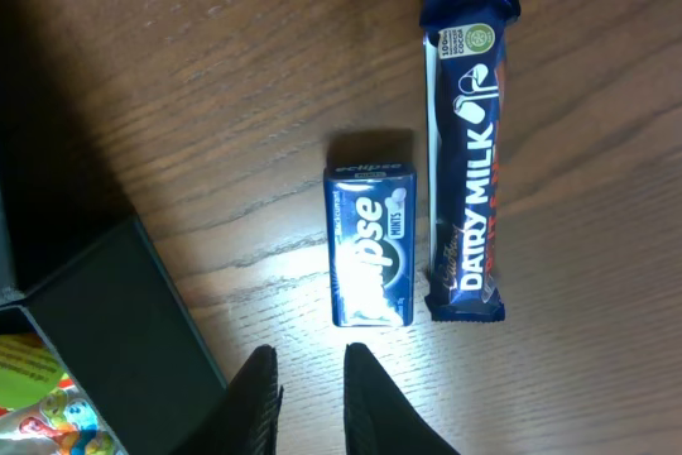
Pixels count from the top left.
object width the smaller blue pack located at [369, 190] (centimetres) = 3.7
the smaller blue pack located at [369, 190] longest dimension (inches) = 3.0
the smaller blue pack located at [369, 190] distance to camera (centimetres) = 17.1
